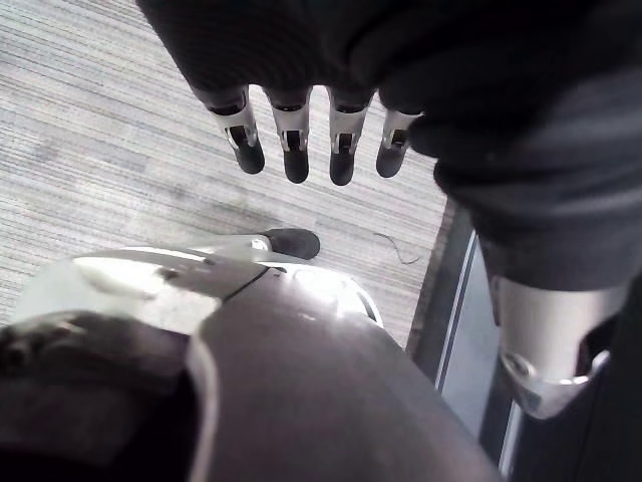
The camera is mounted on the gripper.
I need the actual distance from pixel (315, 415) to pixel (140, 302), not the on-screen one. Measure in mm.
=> 85 mm
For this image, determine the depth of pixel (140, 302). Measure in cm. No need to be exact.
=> 12 cm
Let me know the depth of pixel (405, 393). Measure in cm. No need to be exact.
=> 9 cm
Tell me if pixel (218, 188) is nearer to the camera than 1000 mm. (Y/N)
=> Y
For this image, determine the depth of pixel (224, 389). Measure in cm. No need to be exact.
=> 8 cm
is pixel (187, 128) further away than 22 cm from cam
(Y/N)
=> Y
